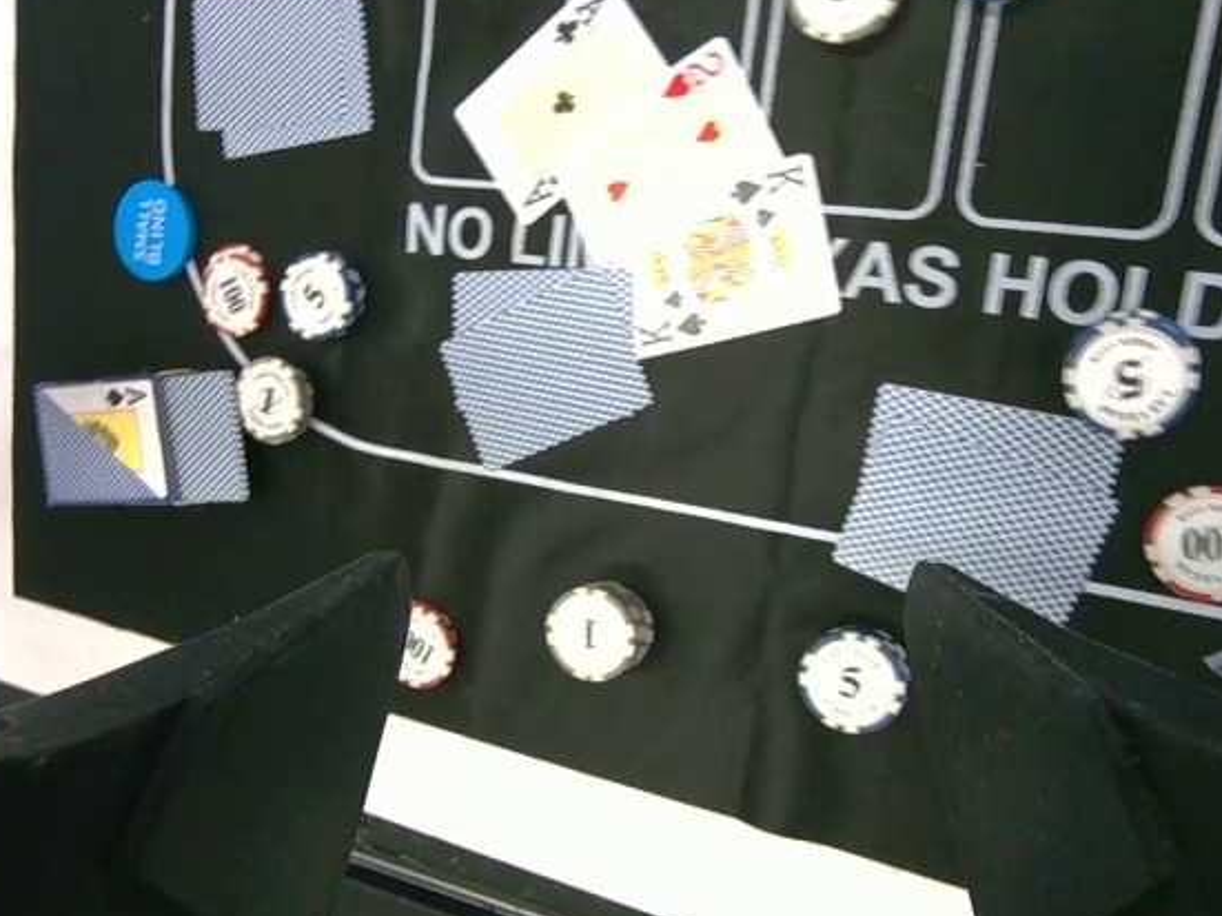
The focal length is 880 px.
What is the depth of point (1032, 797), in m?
0.098
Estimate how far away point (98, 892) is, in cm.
6.8
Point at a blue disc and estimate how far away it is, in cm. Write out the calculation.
Position in the image: (154, 229)
Endpoints: (154, 180), (154, 280)
Size in the image = 280 − 180 = 100 px
Actual size ≈ 5.0 cm
Distance from the camera = focal length × actual size ÷ size in the image = 880 × 5.0 ÷ 100 = 44.0 cm
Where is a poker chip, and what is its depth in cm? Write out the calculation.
Position in the image: (1207, 540)
Endpoints: (1213, 486), (1213, 602)
Size in the image = 602 − 486 = 116 px
Actual size ≈ 4.0 cm
Distance from the camera = focal length × actual size ÷ size in the image = 880 × 4.0 ÷ 116 = 30.3 cm
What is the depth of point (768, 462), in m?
0.352
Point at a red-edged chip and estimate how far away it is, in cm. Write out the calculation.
Position in the image: (429, 657)
Endpoints: (424, 688), (437, 611)
Size in the image = √((437 − 424)² + (688 − 611)²) = 78 px
Actual size ≈ 3.8 cm
Distance from the camera = focal length × actual size ÷ size in the image = 880 × 3.8 ÷ 78 = 42.9 cm
